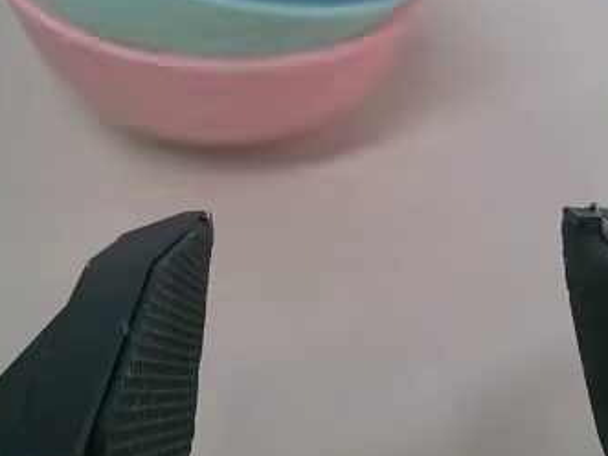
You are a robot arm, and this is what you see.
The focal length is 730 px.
### nearer the camera? the pink bowl located at (206, 91) or point (155, 394)
Point (155, 394)

### Out of point (105, 11) and point (199, 280), which is closer in?
Point (199, 280)

### How far would I have to move to get from the pink bowl located at (206, 91) to point (85, 114) in a straight line? Round it. Say it as you would aloud.
Seven centimetres

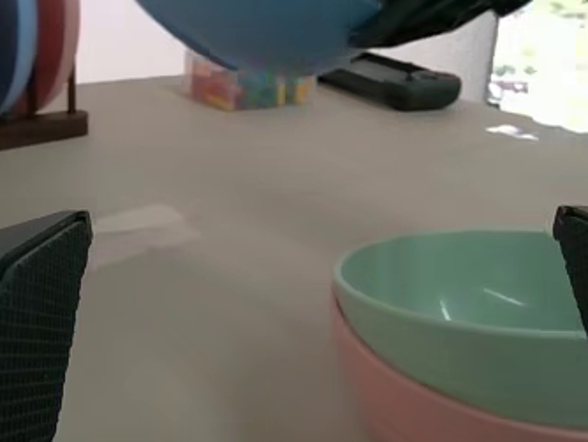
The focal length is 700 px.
### nearer the camera? point (472, 136) or point (20, 36)
Point (20, 36)

### Out of point (368, 319) and point (187, 233), which is closer in?
Point (368, 319)

### How far would I have to move to get from point (191, 284) to point (187, 233) in a straight line? Round it. Say it as you would aloud.
Seven centimetres

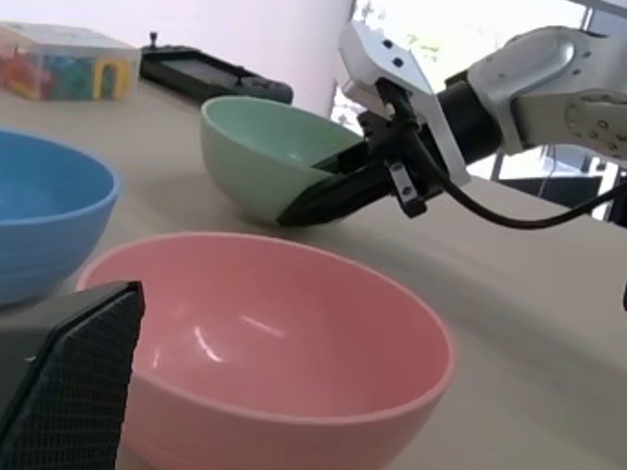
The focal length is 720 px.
### nearer the camera? point (521, 406) or point (593, 335)
Point (521, 406)

### Out of point (335, 189) and point (26, 297), which is closer in?
Point (26, 297)

### How far would I have to move to get from point (593, 335) to point (74, 463) in a straight line? Round it. Say it as you would aloud.
Thirty-nine centimetres

